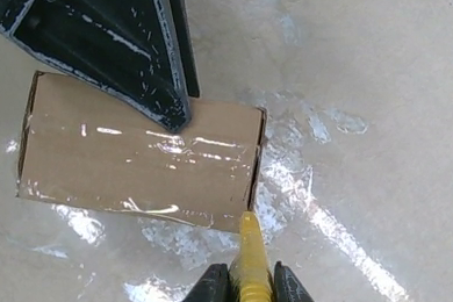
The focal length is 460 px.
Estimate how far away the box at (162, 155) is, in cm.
21.2
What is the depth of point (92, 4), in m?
0.170
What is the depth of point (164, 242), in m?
0.317
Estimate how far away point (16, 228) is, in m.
0.316
